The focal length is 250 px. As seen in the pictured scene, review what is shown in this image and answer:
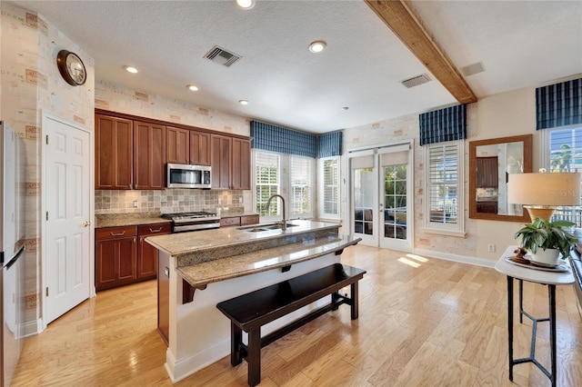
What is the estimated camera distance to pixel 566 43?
263cm

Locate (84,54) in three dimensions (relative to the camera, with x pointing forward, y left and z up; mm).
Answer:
(2766, 2323, 1568)

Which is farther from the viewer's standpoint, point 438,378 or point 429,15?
point 429,15

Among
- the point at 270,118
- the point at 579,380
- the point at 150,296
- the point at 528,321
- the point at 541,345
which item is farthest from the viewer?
the point at 270,118

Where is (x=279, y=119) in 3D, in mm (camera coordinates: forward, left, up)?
(5301, 245, 1595)

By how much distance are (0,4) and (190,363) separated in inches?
133

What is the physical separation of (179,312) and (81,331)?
1.36m

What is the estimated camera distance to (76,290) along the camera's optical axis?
274 centimetres

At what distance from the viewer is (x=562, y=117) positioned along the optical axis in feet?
11.4

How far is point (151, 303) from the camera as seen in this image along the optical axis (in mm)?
2814

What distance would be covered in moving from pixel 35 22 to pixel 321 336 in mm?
3855

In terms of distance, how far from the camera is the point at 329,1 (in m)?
2.01

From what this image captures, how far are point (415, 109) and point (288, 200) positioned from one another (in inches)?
130

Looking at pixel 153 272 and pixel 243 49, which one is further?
pixel 153 272

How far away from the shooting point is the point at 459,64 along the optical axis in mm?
3127

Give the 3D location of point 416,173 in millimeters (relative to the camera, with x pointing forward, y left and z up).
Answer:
(4922, -2499, 391)

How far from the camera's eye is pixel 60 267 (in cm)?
254

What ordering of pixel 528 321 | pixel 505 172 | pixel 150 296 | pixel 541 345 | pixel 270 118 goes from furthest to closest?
pixel 270 118 > pixel 505 172 > pixel 150 296 > pixel 528 321 > pixel 541 345

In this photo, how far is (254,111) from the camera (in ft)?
15.6

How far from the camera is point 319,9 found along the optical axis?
2092 millimetres

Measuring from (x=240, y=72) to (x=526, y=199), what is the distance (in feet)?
10.9

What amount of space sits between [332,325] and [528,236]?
1740 millimetres
